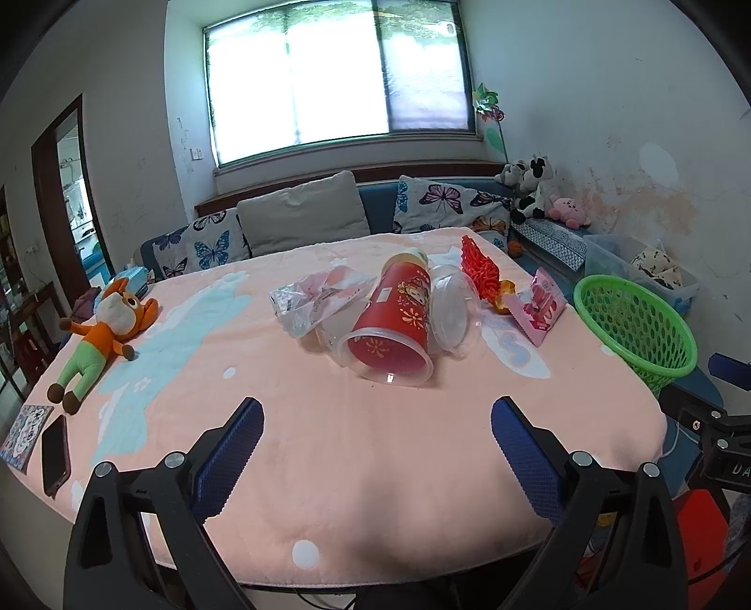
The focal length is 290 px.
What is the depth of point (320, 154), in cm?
181.5
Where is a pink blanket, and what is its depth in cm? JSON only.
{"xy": [364, 481], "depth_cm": 20.8}
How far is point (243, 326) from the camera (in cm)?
43.4
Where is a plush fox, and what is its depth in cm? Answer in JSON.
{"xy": [131, 320], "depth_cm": 42.9}
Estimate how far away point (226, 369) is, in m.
0.35
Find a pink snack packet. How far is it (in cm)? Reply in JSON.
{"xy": [535, 308], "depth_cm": 33.4}
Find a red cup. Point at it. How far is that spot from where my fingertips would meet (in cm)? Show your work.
Where the fingertips would meet: at (374, 394), depth: about 13.1 cm
Red cup: at (397, 308), depth: about 26.5 cm
Ahead = object depth - fingertip depth = 26.5 - 13.1 = 13.4 cm
Right of the fingertips: about 2.1 cm
Down from the fingertips: about -4.5 cm
Distance = sqrt(ahead^2 + right^2 + down^2) = sqrt(13.4^2 + 2.1^2 + (-4.5)^2) = 14.3 cm
